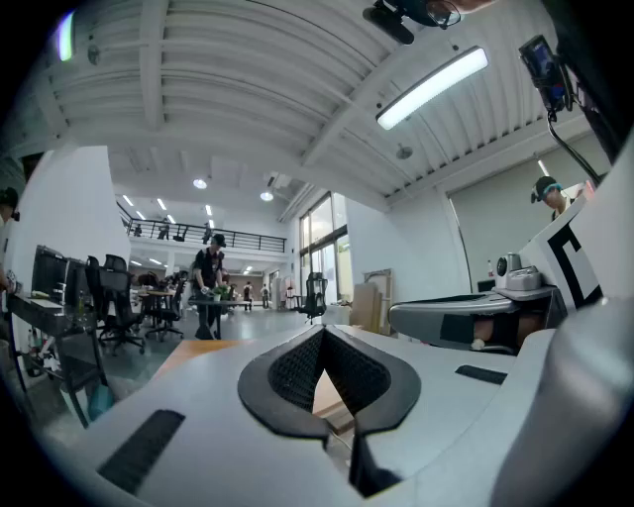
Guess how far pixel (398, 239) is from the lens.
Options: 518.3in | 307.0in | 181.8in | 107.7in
107.7in
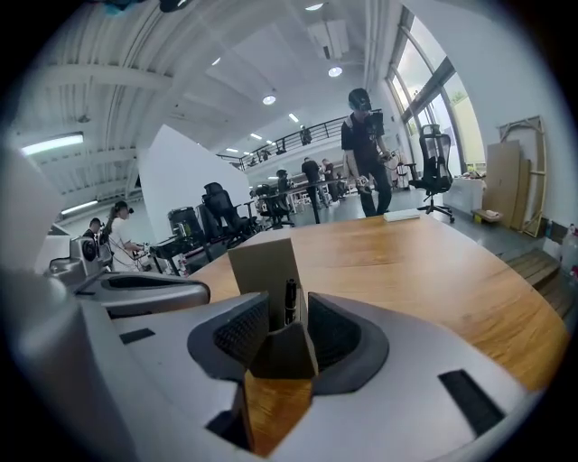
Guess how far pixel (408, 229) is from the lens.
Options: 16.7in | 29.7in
16.7in
